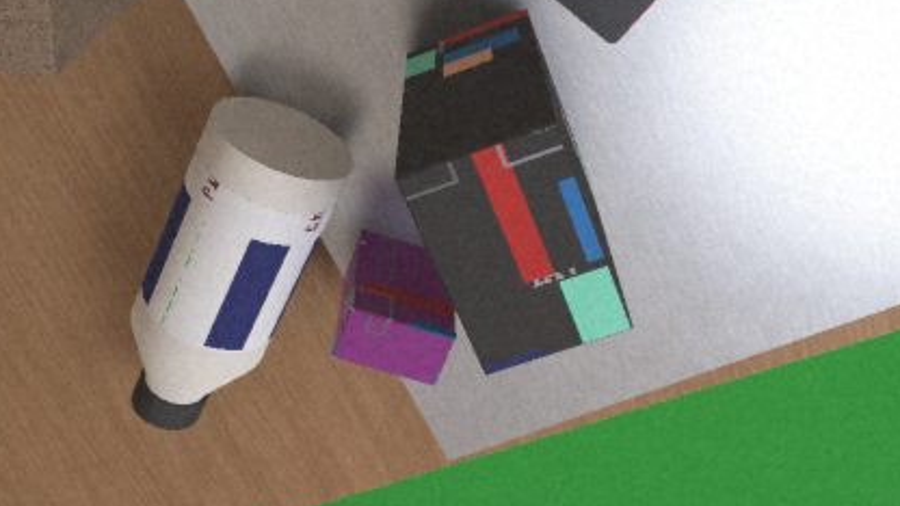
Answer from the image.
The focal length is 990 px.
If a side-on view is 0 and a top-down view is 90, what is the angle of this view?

60°

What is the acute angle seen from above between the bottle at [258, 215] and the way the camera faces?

26°

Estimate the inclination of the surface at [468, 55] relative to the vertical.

0°

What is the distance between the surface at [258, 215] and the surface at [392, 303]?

2.5 inches

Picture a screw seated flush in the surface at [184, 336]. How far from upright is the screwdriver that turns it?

10°

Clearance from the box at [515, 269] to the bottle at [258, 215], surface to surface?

1.2 inches

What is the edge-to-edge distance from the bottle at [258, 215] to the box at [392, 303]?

0.7 inches

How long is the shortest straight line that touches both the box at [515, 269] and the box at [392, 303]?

0.9 inches

